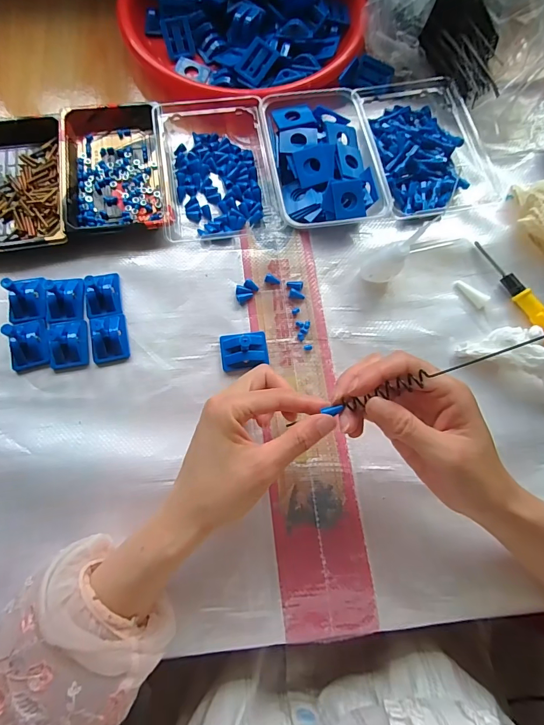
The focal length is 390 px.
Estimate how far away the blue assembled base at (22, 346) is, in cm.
35.0
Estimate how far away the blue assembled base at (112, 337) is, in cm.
37.1
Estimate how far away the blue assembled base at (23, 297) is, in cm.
36.5
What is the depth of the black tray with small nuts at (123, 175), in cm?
42.2
